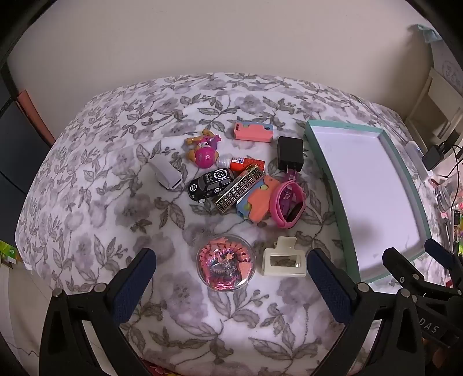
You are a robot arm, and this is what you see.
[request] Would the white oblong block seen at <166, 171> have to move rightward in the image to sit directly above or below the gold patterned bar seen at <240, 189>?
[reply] Yes.
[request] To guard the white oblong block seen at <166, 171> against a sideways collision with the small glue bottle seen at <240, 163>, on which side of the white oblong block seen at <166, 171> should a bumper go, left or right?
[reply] Right.
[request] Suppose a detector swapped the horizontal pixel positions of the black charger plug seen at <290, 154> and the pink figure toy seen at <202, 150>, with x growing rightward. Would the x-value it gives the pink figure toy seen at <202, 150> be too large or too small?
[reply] Too large.
